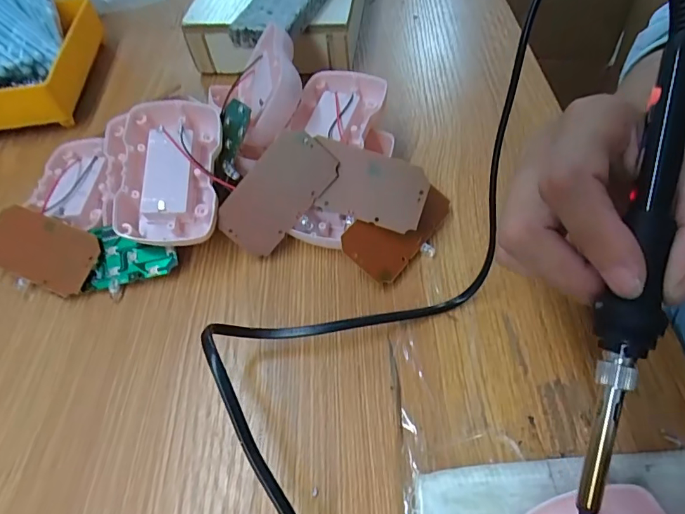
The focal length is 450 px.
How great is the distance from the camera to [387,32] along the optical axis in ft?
1.345

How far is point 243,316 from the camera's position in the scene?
254 millimetres

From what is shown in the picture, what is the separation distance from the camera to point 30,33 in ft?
1.222

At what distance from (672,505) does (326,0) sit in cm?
38.2

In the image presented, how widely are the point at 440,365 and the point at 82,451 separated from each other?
0.173 m

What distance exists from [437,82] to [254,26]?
144 mm

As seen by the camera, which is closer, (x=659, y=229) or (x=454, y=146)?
(x=659, y=229)

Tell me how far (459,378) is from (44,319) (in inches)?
9.14

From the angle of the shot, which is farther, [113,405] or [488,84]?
[488,84]

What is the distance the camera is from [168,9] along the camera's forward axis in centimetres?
43.6

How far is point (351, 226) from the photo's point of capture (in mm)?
258

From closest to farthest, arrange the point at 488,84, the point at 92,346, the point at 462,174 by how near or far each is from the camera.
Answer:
1. the point at 92,346
2. the point at 462,174
3. the point at 488,84

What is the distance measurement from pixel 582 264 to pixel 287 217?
157 millimetres

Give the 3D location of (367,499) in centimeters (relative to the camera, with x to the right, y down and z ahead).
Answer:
(1.1, 10.3, 19.2)

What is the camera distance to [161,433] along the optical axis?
8.66 inches

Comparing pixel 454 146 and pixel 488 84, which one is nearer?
pixel 454 146

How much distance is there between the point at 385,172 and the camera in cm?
25.3

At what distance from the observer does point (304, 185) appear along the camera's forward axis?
254 mm

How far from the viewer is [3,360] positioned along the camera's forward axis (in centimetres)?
25.4

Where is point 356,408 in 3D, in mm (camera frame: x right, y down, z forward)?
(7, 72, 216)

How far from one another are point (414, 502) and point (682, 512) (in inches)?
4.06

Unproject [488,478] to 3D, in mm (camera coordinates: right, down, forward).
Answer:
(61, 93, 186)

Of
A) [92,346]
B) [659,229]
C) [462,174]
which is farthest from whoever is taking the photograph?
[462,174]
